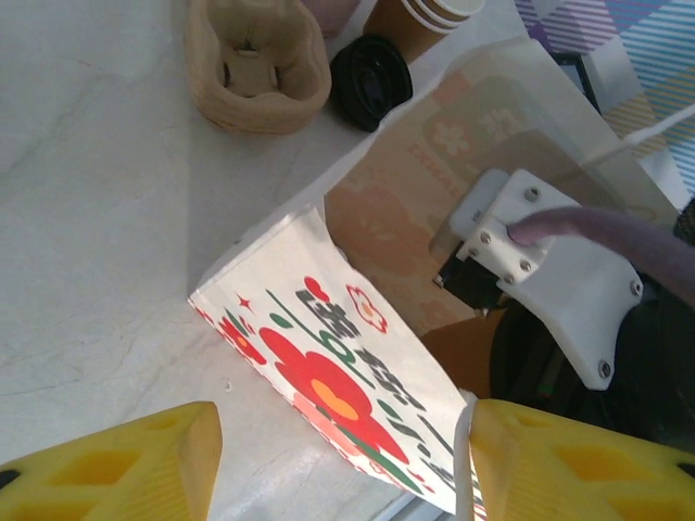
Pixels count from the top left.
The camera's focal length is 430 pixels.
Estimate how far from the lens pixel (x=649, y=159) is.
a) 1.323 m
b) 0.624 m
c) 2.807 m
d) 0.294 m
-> b)
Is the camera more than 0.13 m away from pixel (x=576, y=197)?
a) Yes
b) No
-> a)
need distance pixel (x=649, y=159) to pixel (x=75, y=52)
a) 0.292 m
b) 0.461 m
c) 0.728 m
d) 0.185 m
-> c)
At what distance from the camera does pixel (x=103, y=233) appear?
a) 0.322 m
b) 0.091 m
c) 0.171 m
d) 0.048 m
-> a)
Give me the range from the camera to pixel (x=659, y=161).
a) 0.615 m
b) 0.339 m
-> a)
